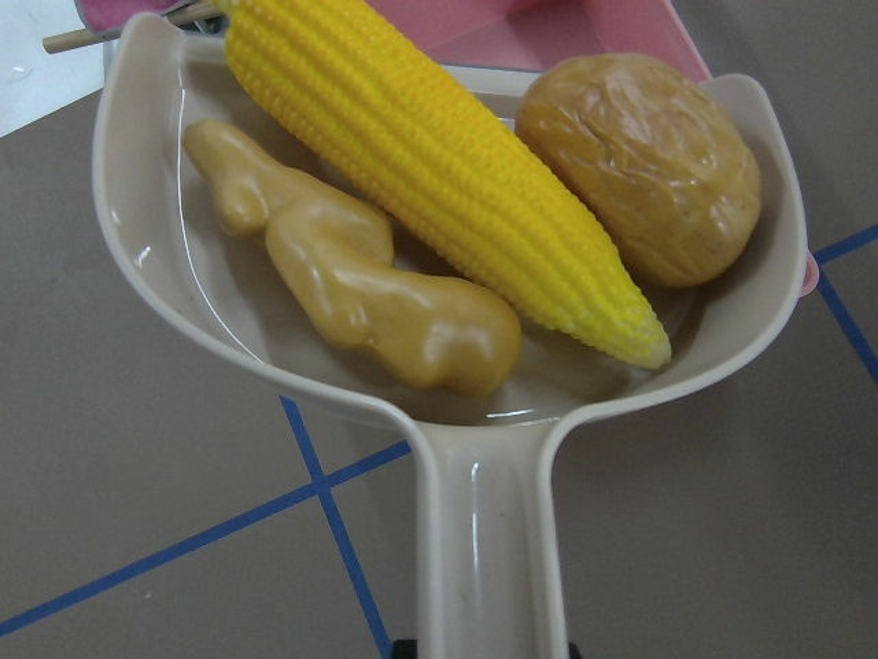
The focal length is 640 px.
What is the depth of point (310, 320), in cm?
17.5
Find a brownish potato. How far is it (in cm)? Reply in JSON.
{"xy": [638, 165], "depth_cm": 18.2}
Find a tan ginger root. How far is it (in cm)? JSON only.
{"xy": [358, 288], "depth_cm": 17.2}
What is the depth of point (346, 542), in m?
0.467
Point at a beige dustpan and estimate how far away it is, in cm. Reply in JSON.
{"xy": [487, 522], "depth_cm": 13.5}
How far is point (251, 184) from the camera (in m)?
0.182
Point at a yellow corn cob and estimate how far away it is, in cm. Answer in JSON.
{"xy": [439, 180], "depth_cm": 18.0}
